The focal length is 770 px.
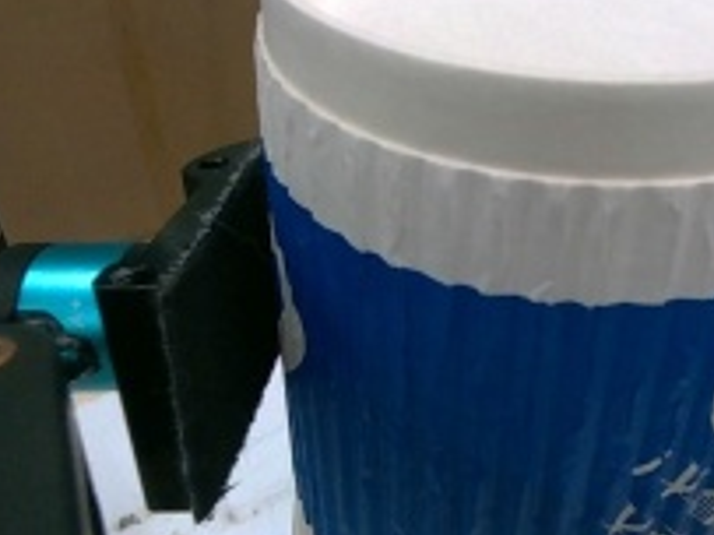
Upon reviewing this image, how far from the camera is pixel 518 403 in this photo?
0.228 feet

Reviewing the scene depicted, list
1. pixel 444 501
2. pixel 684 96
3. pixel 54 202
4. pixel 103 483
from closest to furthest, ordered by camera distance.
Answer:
1. pixel 684 96
2. pixel 444 501
3. pixel 103 483
4. pixel 54 202

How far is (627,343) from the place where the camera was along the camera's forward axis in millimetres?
64

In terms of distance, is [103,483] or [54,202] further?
[54,202]

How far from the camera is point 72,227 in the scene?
2.09m

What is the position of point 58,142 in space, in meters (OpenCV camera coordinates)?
(-0.710, -0.306, 1.970)

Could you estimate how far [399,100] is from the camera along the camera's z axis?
6.1 cm

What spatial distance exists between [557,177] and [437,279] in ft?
0.05

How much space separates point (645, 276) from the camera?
0.199ft

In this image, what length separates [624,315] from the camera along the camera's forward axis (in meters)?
0.06

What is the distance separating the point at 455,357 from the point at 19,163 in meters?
2.07

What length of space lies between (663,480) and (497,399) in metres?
0.02

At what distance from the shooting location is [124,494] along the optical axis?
60.0 cm

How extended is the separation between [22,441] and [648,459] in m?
0.05

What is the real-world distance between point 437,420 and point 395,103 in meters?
0.03

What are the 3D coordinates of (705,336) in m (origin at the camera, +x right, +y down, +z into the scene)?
(0.031, 0.006, 0.064)

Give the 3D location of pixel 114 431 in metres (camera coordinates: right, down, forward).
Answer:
(-0.189, 0.130, 0.656)

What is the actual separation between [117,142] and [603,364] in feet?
6.85

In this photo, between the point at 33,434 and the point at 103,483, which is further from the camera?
the point at 103,483

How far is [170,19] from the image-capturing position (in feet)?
6.40

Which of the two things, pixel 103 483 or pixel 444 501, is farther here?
pixel 103 483

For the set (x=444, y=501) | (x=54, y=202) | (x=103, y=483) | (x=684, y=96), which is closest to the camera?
(x=684, y=96)

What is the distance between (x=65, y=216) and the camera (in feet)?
6.78
